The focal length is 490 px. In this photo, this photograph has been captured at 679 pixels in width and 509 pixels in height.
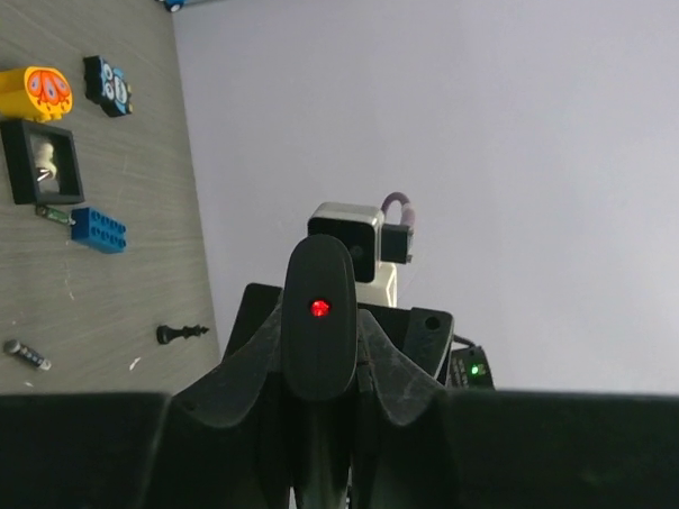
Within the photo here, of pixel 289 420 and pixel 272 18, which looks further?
pixel 272 18

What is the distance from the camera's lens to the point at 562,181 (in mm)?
817

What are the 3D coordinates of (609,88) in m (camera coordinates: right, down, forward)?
(0.448, -0.276, 0.810)

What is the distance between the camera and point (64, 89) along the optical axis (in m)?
0.431

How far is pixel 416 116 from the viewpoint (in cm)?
82.6

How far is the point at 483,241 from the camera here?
82.6 cm

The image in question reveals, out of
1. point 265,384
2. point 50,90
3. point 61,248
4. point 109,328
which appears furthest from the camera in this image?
point 109,328

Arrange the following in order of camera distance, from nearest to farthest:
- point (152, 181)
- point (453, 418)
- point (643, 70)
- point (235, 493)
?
1. point (453, 418)
2. point (235, 493)
3. point (152, 181)
4. point (643, 70)

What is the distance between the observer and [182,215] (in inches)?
29.63

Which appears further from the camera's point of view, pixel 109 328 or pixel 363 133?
pixel 363 133

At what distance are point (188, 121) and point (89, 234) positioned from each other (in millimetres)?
435

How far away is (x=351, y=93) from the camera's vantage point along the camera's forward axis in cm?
83.1

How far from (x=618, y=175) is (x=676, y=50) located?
225 mm

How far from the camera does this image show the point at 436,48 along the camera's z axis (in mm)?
822

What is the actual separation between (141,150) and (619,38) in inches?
30.66

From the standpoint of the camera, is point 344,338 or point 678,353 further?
point 678,353

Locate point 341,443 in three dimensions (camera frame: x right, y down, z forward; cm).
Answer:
(0.0, 3.6, 9.1)

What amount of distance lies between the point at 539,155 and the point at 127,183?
0.641 meters

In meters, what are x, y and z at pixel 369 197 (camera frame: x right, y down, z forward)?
(0.050, -0.098, 0.832)

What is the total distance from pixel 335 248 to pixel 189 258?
0.693m

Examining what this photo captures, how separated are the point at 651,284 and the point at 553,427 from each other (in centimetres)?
93.0

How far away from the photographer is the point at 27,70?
15.19 inches

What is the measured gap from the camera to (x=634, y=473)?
3.1cm
